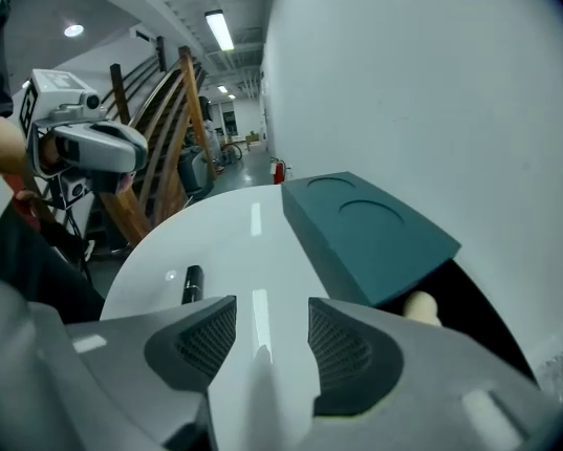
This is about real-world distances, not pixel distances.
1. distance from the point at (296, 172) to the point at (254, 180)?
1.50 m or so.
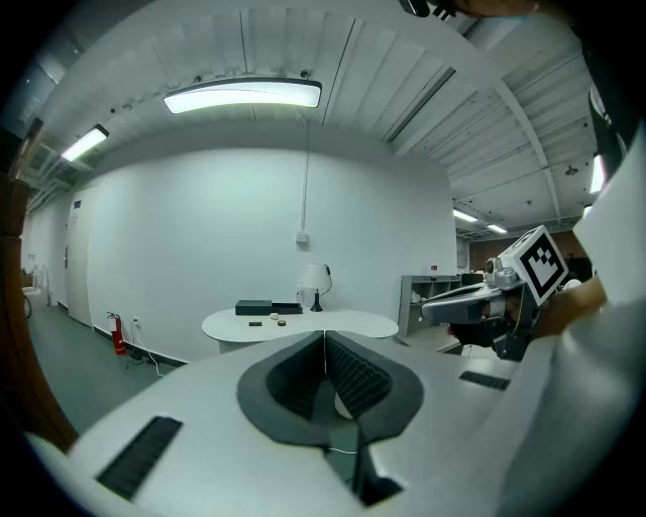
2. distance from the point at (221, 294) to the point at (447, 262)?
2.45 m or so.
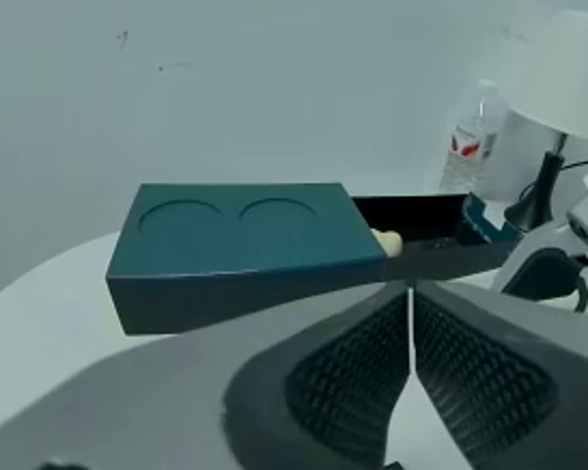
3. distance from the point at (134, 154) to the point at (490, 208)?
0.60 m or so.
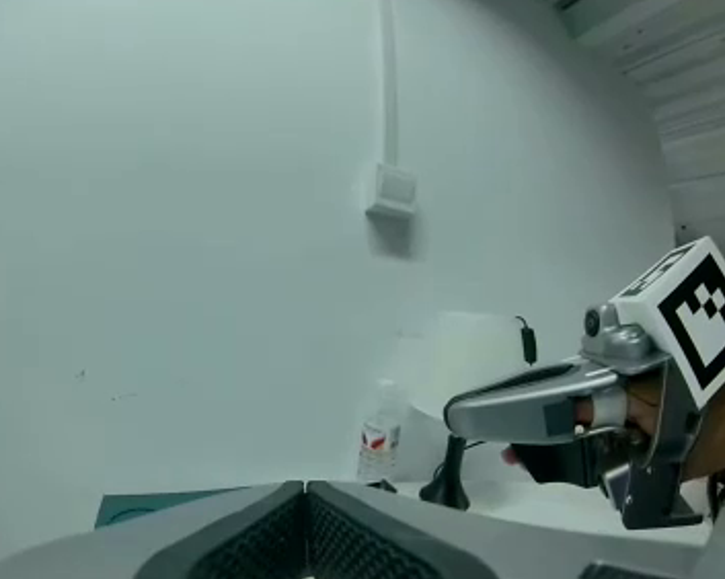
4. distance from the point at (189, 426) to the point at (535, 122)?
1.17 m or so.
